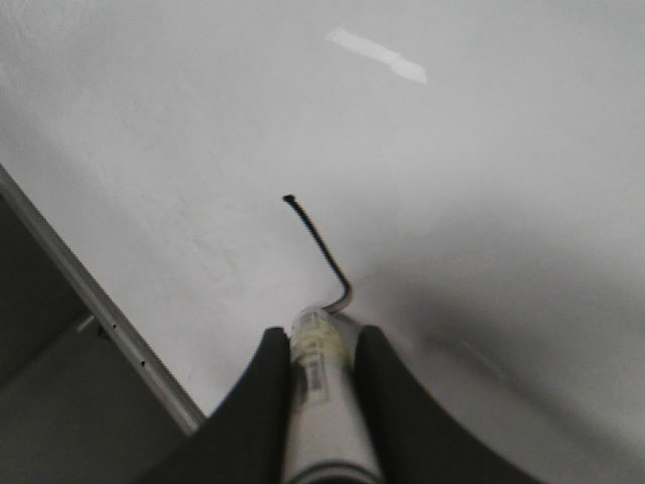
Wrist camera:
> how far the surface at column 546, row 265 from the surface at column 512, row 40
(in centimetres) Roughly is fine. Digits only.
6
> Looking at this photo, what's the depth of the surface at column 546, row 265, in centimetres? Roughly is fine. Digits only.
14
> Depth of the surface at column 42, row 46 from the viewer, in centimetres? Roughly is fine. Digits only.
30
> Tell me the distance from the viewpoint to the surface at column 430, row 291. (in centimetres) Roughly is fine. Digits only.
16
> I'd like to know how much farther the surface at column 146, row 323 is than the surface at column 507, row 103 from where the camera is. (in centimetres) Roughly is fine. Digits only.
14
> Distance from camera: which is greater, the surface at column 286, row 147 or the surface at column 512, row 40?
surface at column 286, row 147
